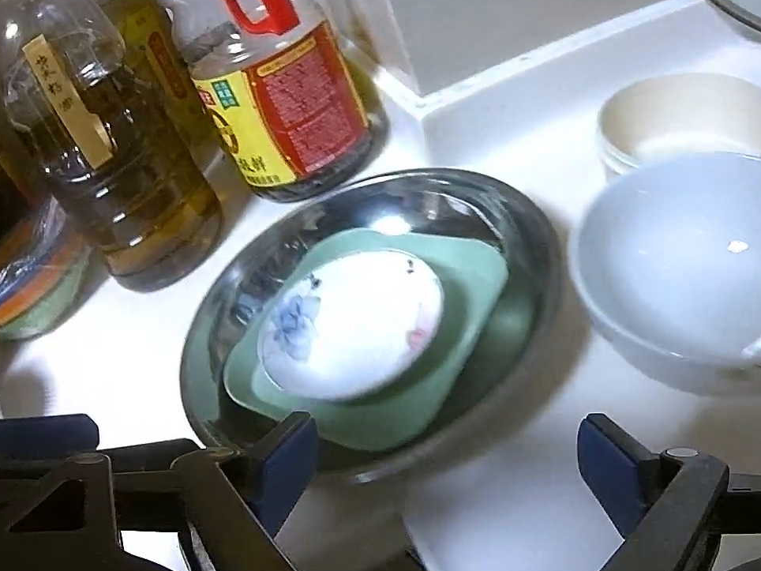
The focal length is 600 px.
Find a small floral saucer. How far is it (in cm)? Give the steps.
Location: (354, 326)
Endpoints: (277, 386), (427, 266)
Span in the image = √((427 - 277)² + (386 - 266)²) = 192 px
Physical span ≈ 10.4 cm
Depth = focal length × physical span / span in the image = 600 × 10.4 / 192 = 32.5 cm
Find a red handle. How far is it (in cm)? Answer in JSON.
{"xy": [280, 19], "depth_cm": 36.6}
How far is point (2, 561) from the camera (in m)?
0.052
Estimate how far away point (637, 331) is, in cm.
23.4
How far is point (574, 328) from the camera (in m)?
0.293
